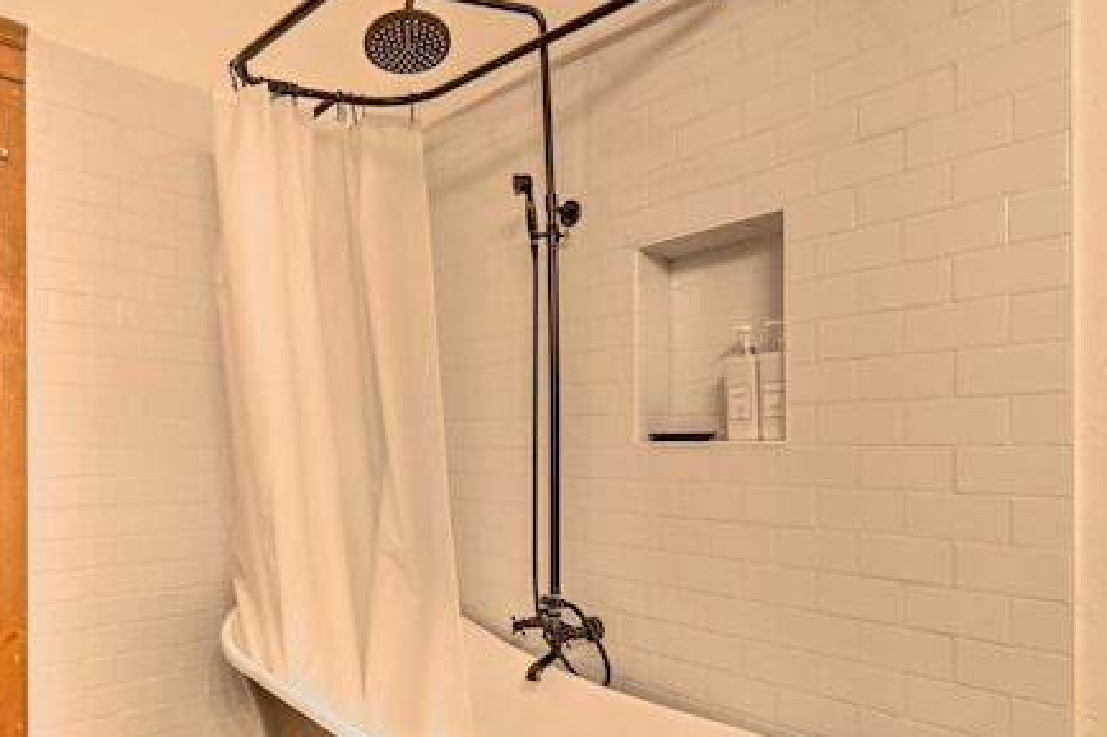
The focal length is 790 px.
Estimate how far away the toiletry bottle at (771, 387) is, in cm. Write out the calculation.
Edge pixels: (771, 319), (771, 441)
Real size ≈ 25.8 cm
Size in pixels = 441 - 319 = 122 px
Depth = focal length · real size / size in pixels = 790 · 25.8 / 122 = 167.1 cm
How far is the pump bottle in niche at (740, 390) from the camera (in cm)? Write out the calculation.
Edge pixels: (738, 326), (742, 441)
Real size ≈ 24.9 cm
Size in pixels = √((742 - 738)² + (441 - 326)²) = 115 px
Depth = focal length · real size / size in pixels = 790 · 24.9 / 115 = 171.1 cm
